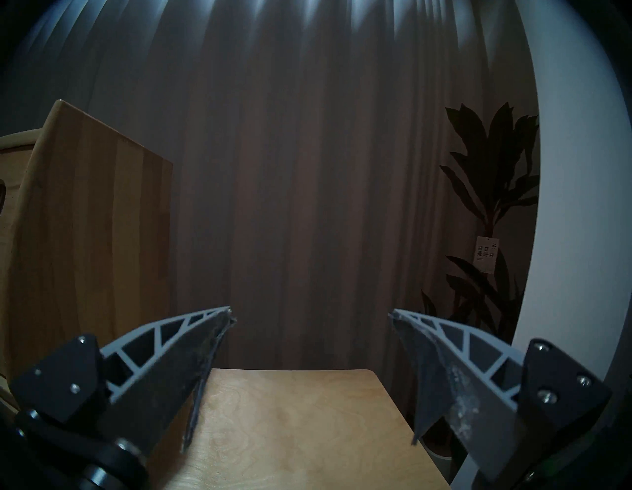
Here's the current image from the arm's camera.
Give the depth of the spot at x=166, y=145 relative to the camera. It's roughly 93.4 cm from the lens.
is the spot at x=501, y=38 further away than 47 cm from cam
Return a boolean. true
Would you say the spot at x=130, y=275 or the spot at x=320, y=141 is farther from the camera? The spot at x=320, y=141, I'd say.
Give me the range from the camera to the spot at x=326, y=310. Roughly 104.8 cm from the viewpoint.
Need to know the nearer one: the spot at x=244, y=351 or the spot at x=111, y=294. The closer one is the spot at x=111, y=294.
